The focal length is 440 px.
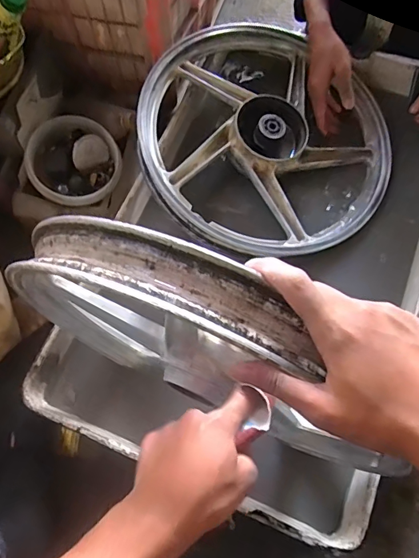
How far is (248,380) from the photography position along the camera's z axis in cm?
27.9

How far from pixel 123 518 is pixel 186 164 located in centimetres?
55.8

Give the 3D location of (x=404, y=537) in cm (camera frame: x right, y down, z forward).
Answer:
(26.3, 35.0, 59.1)

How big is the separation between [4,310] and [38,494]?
0.942 ft

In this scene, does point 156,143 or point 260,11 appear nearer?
point 156,143

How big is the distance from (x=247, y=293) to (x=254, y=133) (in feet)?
1.746

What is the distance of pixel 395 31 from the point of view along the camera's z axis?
2.790 ft

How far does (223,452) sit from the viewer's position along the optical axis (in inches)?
12.93

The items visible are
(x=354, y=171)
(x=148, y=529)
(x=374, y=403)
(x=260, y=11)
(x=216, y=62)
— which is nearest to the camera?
(x=374, y=403)

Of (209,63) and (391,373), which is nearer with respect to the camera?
(391,373)

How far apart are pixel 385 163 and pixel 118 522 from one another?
708mm

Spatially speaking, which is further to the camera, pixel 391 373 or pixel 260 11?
pixel 260 11

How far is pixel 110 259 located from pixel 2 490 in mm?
488

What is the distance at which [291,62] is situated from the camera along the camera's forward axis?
32.65 inches

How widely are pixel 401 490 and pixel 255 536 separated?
0.703 ft

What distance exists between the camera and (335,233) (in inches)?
28.65

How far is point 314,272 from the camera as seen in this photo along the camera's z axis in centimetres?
70.0

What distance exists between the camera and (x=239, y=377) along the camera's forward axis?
0.918 ft

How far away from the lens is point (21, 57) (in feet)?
2.232

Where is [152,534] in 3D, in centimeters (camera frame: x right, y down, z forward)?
(-3.7, 16.4, 28.1)

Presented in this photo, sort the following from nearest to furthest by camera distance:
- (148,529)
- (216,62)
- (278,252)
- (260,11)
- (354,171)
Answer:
(148,529) → (278,252) → (354,171) → (216,62) → (260,11)

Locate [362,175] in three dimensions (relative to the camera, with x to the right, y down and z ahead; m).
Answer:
(0.273, -0.185, 0.782)

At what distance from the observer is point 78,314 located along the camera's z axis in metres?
0.581
